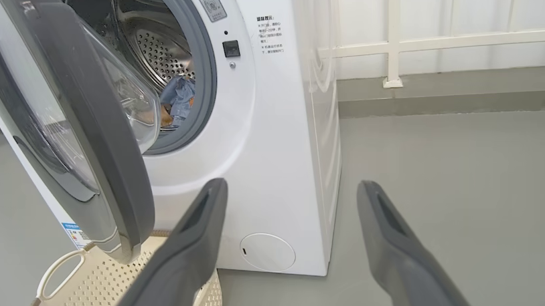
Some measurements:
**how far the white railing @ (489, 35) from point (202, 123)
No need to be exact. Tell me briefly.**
Estimated: 38 inches.

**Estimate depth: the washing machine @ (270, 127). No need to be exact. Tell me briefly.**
Depth: 18 inches.

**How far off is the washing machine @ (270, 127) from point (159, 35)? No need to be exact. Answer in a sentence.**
My estimate is 18 inches.

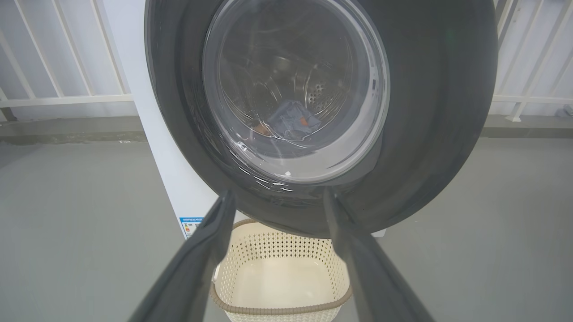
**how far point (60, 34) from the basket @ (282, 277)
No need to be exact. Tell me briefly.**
Estimated: 53 inches.

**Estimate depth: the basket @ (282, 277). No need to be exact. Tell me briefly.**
Depth: 21 inches.

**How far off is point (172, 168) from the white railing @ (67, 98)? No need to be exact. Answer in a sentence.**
My estimate is 41 inches.

